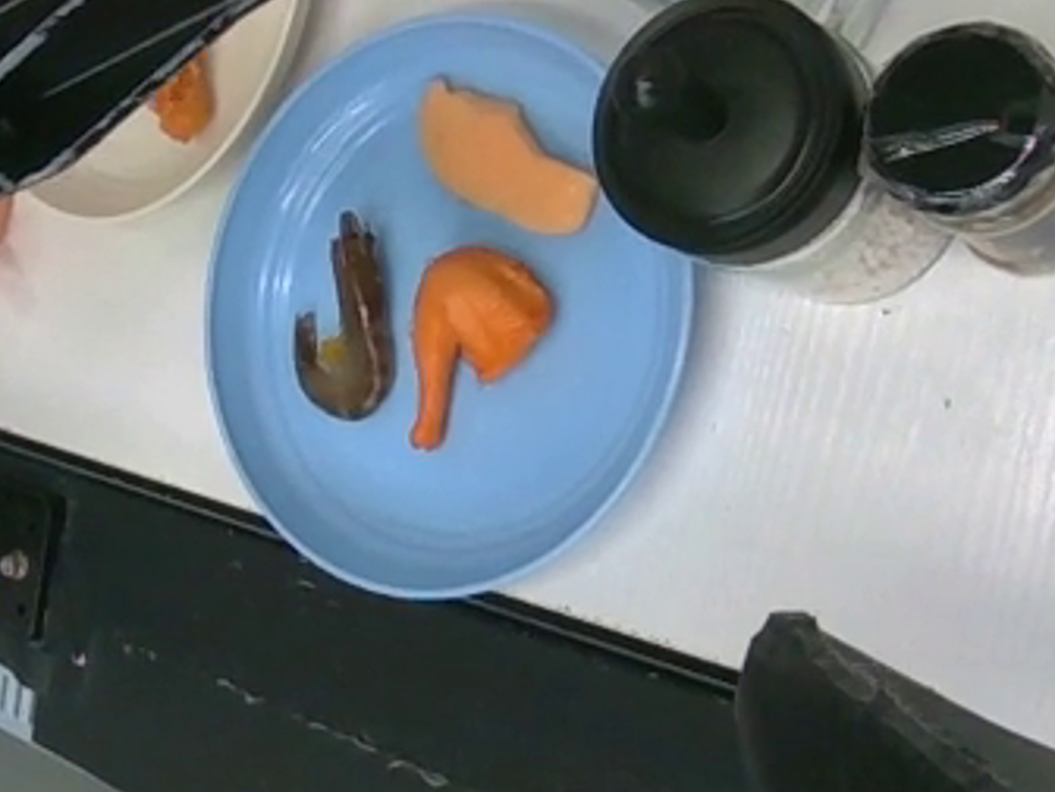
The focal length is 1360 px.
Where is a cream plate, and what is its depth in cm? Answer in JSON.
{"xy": [139, 165], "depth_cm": 58.0}
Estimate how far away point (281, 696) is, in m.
0.541
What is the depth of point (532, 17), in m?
0.471
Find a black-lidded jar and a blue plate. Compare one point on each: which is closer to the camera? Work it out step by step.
Black-lidded jar: at (733, 99), depth ≈ 31.2 cm
Blue plate: at (428, 523), depth ≈ 48.8 cm
Comparison: 31.2 < 48.8
Closer to the camera: black-lidded jar
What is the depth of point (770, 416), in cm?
42.0
